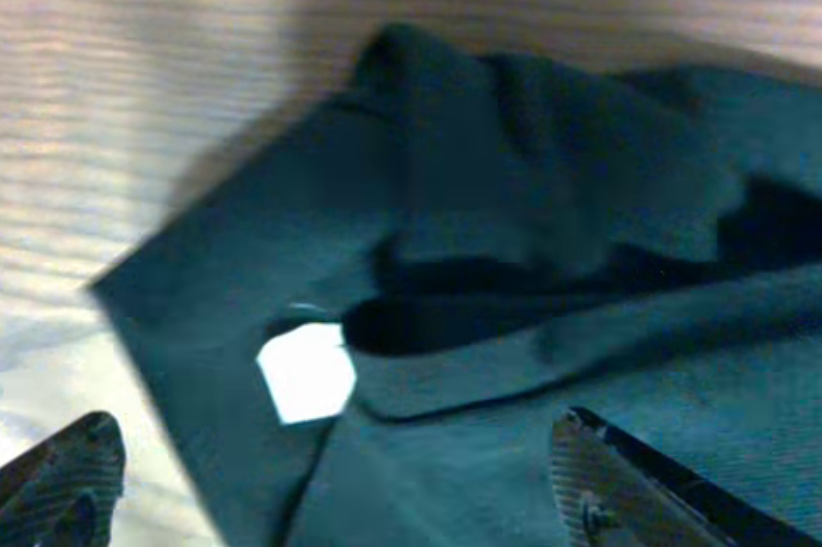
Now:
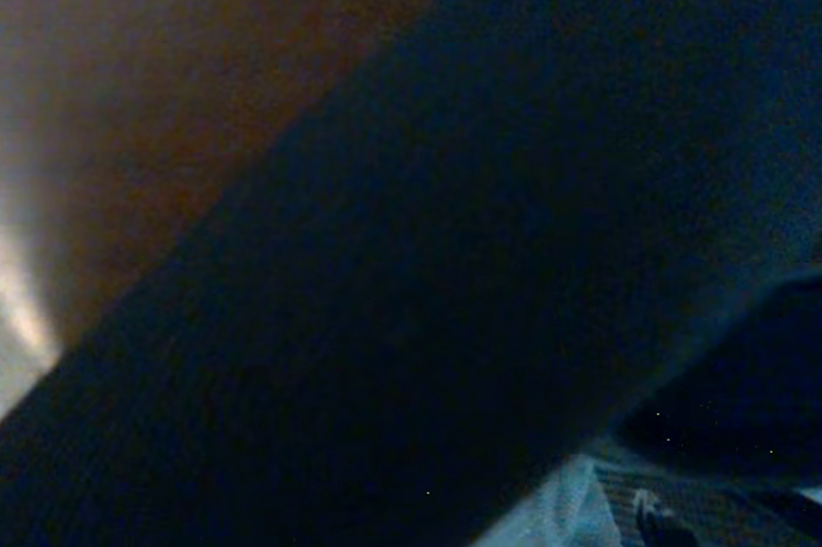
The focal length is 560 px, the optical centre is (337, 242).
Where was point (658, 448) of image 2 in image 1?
on the gripper
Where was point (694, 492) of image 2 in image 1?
on the gripper
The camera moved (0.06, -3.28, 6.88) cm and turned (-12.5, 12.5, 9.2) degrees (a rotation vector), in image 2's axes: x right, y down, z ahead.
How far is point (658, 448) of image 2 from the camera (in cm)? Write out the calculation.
Match in image 1: it moves with the camera, so can't triangulate
Depth by eye ~ 8.0 cm
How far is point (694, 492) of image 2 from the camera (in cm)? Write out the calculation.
Match in image 1: it moves with the camera, so can't triangulate
Depth by eye ~ 7.1 cm
